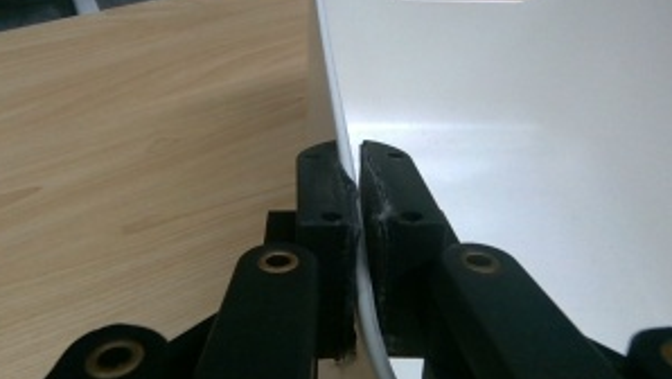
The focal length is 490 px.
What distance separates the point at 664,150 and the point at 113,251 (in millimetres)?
284

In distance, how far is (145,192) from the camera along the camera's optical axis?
27.4 centimetres

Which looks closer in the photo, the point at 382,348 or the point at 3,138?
the point at 382,348

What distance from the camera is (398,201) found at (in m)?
0.082

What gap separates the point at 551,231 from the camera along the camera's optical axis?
26.6cm

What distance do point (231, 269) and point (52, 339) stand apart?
0.278ft

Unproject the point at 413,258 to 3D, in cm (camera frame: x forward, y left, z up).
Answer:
(7.7, -1.2, -1.1)

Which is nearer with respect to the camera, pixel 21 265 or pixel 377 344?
pixel 377 344

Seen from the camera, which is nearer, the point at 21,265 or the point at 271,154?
the point at 21,265

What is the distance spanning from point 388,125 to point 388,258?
23.5 cm

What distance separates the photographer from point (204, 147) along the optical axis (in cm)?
30.3

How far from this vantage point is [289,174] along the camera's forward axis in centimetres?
29.2

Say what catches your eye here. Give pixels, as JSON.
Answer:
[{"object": "thin white wall", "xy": [346, 136]}]

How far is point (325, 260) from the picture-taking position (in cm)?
7.8

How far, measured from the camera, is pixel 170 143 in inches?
11.93

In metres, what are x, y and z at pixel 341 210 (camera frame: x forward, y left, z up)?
(0.081, -0.001, -0.003)

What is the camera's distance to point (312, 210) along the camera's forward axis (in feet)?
0.264

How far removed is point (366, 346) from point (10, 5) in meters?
1.944
